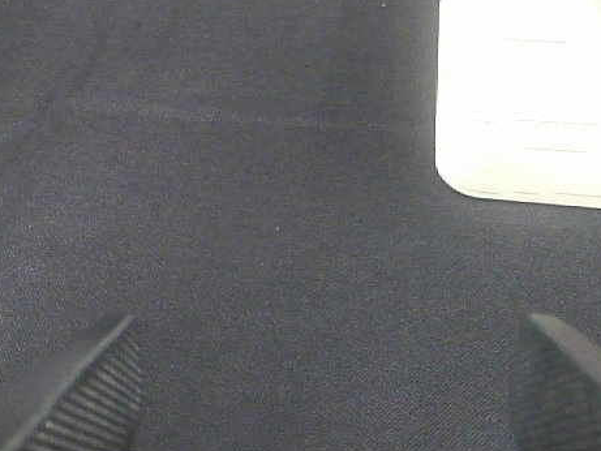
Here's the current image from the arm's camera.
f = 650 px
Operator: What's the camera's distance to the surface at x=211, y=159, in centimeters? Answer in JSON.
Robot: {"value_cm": 46.6}
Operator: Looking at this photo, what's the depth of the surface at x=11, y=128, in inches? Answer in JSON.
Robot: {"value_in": 19.5}
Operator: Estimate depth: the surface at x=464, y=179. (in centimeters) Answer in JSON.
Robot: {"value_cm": 42.7}
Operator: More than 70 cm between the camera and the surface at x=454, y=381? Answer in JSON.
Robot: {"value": false}
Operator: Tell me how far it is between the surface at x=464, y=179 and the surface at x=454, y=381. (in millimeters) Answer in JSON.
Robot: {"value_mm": 135}
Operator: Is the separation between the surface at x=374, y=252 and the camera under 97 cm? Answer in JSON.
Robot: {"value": true}
